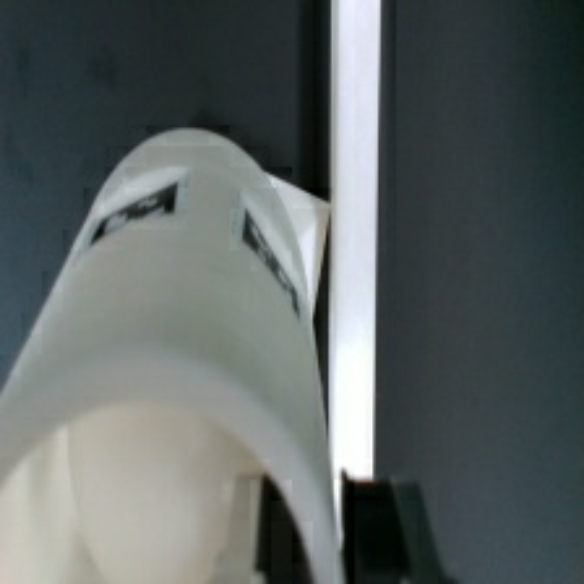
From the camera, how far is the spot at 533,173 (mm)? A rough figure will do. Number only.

237

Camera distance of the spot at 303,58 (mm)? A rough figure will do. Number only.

227

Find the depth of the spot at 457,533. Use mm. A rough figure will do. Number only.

251

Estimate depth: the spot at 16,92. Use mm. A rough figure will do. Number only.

223

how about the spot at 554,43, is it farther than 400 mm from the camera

No.

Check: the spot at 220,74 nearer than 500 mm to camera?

Yes.

